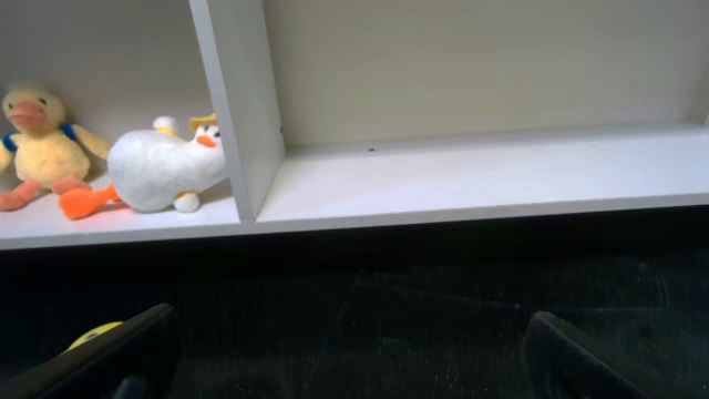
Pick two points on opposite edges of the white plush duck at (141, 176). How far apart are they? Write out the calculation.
Actual size: about 7.2 cm
Opposite edges: (139, 131), (144, 211)
Size in the image = sqrt((144 - 139)^2 + (211 - 131)^2) = 80 px
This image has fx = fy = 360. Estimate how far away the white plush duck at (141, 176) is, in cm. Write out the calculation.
Depth = focal length * actual size / size in the image = 360 * 7.2 / 80 = 32.4 cm
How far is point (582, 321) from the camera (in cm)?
29.6
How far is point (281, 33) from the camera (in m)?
0.423
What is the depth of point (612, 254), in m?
0.363
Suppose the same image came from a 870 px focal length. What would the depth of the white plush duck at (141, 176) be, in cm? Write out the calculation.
Depth = focal length * actual size / size in the image = 870 * 7.2 / 80 = 78.3 cm
